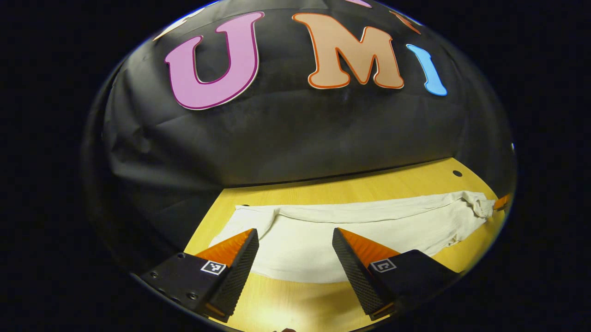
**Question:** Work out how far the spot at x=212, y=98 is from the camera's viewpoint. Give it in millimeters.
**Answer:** Roughly 264 millimeters.

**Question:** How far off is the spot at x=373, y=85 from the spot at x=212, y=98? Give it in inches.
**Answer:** Close to 14.7 inches.

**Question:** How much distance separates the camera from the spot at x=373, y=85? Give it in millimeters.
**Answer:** 254 millimeters or so.

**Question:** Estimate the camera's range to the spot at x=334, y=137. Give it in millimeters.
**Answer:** The camera is 343 millimeters from the spot at x=334, y=137.

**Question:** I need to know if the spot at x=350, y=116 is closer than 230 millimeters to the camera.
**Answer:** No

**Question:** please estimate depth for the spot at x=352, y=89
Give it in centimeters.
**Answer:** The depth is 26.9 centimeters.

